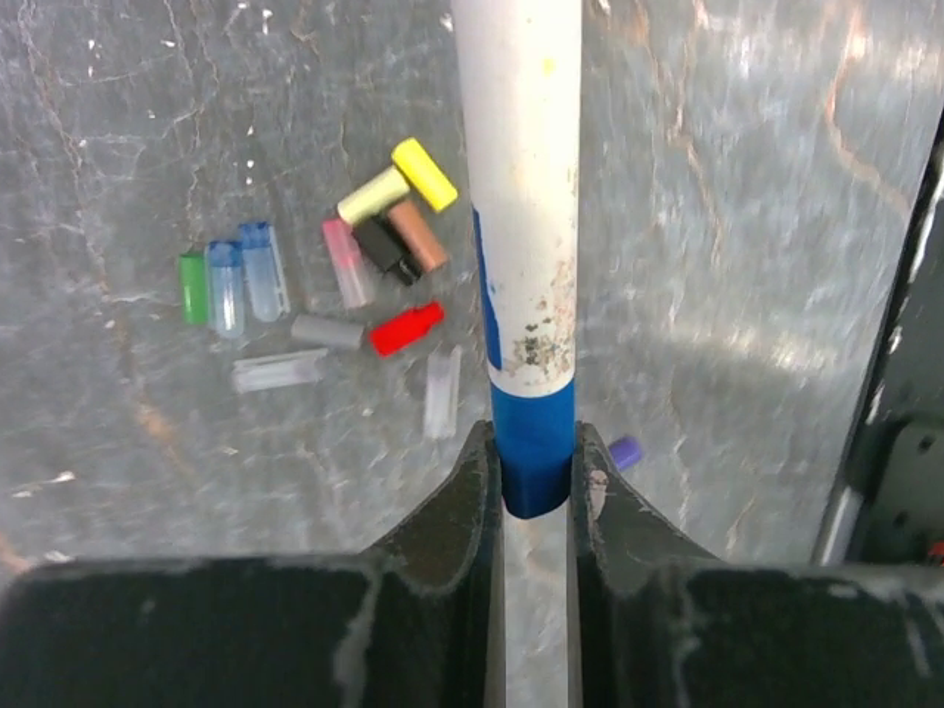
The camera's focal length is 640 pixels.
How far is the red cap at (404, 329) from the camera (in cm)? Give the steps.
Physical size ≈ 3.5 cm
Edges: (373, 346), (442, 309)
Size in the image = √((442 - 373)² + (346 - 309)²) = 78 px
Depth = focal length × physical size / size in the image = 640 × 3.5 / 78 = 28.7 cm
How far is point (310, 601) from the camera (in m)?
0.033
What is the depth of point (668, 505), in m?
0.316
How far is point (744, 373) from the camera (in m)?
0.299
